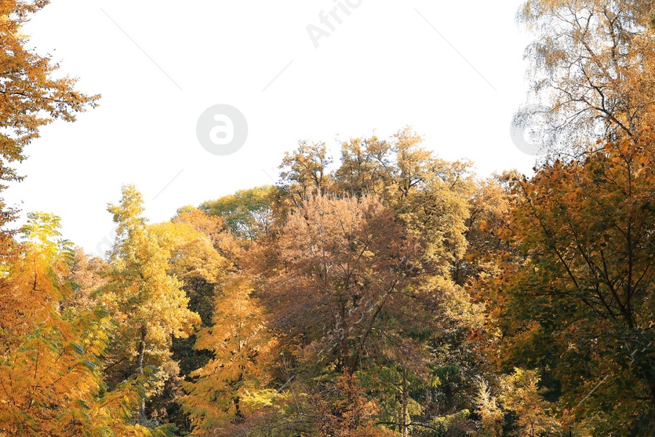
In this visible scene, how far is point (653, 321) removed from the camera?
10721mm

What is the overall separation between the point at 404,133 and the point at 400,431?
15693mm

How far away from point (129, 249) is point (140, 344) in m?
4.78

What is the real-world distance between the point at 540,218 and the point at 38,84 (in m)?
9.22

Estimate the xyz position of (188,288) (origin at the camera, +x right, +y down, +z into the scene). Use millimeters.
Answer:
(-8796, 4583, 44458)

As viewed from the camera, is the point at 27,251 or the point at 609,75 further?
the point at 609,75

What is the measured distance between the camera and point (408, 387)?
27.5 metres

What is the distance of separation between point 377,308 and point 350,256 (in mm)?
2315

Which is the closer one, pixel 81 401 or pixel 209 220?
pixel 81 401

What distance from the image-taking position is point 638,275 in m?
10.8

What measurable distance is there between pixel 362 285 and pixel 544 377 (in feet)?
39.1

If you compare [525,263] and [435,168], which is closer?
[525,263]

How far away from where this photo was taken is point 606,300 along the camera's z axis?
1138 cm

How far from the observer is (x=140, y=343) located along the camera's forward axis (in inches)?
1356

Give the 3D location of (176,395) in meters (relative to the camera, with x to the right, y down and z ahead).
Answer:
(-8.16, 9.70, 37.17)

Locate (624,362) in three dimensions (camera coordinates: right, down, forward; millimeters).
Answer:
(4397, 2117, 9647)

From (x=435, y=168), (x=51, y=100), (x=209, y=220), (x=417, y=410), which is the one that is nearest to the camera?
(x=51, y=100)

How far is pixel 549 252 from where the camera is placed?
1079 centimetres

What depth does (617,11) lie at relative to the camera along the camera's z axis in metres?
20.8

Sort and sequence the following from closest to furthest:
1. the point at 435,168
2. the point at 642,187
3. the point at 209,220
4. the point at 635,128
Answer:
the point at 642,187, the point at 635,128, the point at 435,168, the point at 209,220

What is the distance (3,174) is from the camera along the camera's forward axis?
1325cm

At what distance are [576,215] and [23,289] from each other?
37.3 ft

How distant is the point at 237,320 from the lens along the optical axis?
3167 cm
